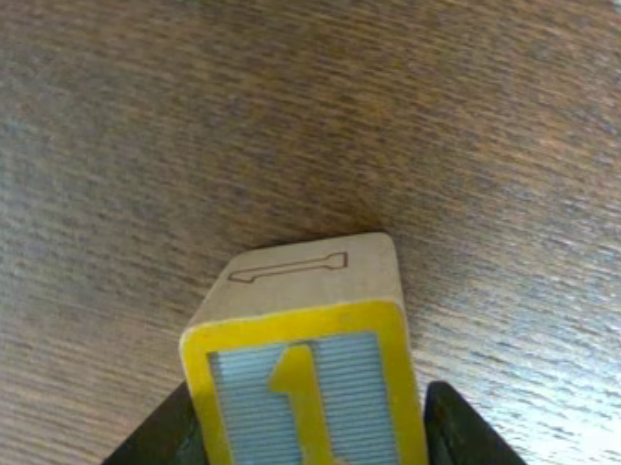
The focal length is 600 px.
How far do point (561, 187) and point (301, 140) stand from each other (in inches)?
1.80

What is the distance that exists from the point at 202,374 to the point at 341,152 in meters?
0.045

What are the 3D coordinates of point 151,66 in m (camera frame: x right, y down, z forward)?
(-0.028, -0.029, 0.103)

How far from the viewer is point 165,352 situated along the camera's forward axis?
0.117m

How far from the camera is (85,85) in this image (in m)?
0.105

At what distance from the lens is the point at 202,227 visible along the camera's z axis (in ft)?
0.361

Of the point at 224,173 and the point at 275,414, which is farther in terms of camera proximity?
the point at 224,173

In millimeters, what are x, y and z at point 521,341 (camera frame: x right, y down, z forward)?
(38, 20, 109)

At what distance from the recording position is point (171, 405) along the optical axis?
0.082m

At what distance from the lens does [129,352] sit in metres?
0.118

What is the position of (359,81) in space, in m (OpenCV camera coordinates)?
(0.008, -0.026, 0.100)

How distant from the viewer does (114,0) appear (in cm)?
10.1

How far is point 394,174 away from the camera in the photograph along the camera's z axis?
0.341 feet

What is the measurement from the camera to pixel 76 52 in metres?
0.104

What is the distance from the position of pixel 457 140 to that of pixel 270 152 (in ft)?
0.107

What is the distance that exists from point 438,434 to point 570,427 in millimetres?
46

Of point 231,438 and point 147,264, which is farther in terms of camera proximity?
point 147,264

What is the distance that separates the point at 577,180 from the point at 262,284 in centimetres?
5.6

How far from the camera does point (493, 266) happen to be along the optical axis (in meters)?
0.106

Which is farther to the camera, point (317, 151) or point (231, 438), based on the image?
point (317, 151)
